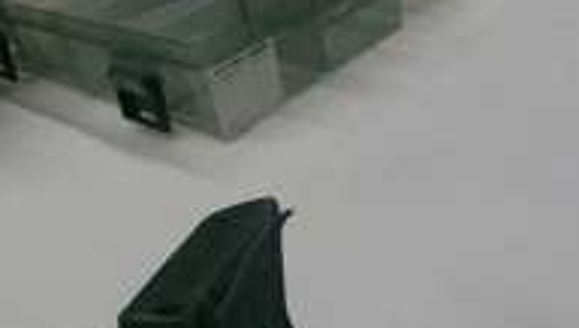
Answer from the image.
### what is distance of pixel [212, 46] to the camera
10.1 inches

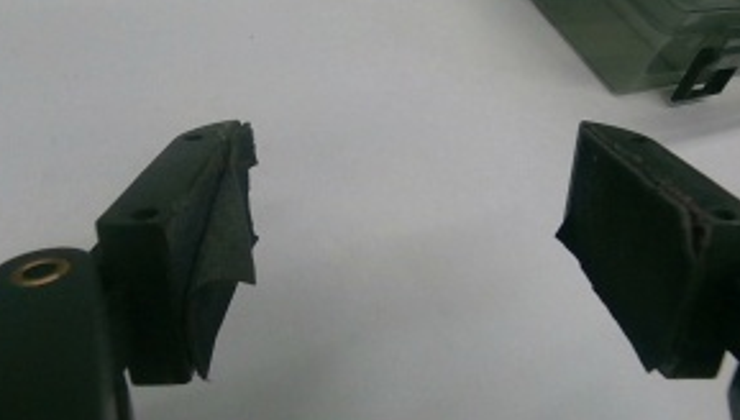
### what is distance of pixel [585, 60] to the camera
9.0 inches

